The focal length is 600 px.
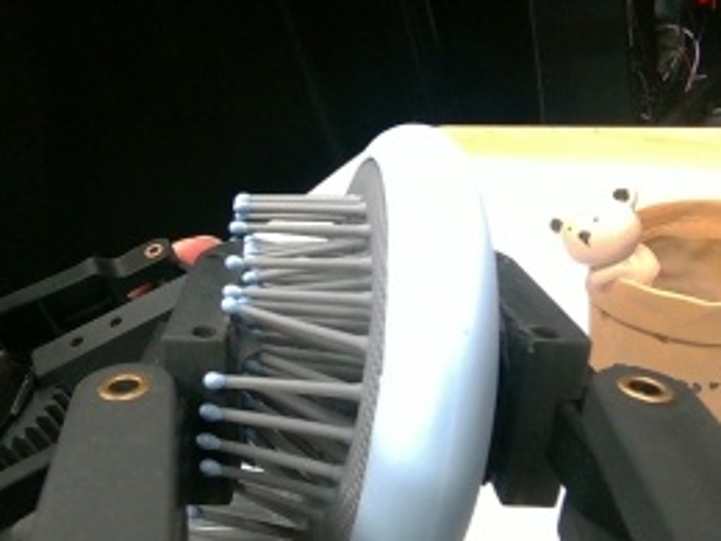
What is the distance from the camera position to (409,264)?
0.250 feet

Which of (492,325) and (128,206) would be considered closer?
(492,325)

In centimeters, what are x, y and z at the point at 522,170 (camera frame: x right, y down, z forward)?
(12.7, -7.9, 49.3)

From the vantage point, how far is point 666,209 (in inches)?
10.32

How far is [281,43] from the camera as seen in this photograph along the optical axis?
1.345m

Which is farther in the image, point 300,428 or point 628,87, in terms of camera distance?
point 628,87

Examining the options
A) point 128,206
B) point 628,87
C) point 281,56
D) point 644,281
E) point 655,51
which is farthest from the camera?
point 655,51

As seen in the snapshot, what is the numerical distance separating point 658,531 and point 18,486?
0.065 meters

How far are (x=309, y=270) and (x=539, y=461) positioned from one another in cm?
4.2

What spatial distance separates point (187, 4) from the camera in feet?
3.846

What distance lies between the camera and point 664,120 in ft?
5.703

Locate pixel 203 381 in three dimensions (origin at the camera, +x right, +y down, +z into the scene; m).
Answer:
(-0.021, 0.015, 0.078)

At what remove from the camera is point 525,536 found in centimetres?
24.2

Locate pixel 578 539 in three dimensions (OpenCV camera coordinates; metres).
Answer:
(0.026, 0.032, 0.075)

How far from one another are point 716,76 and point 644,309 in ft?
6.010

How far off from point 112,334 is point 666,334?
0.627 feet

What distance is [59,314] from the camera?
0.492 ft

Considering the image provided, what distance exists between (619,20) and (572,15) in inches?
6.13

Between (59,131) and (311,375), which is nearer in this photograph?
(311,375)

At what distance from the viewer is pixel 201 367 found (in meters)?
0.077

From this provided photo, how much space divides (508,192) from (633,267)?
24.7 centimetres

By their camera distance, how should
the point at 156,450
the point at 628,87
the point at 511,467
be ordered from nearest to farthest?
the point at 156,450
the point at 511,467
the point at 628,87

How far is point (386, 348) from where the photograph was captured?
73 millimetres
